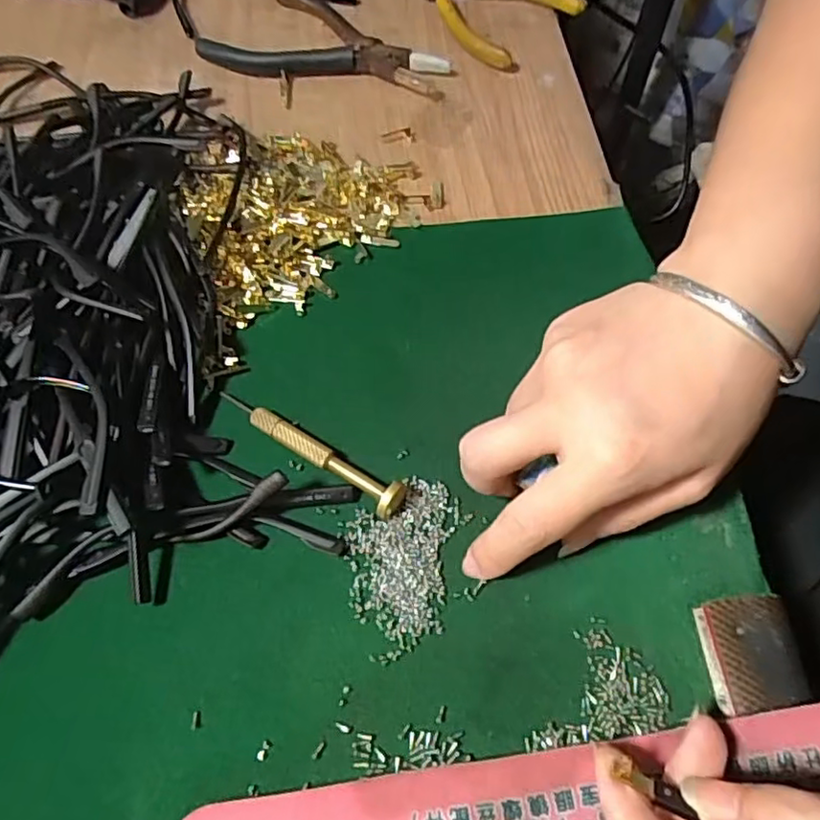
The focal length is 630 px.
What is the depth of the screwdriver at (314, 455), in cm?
26.3
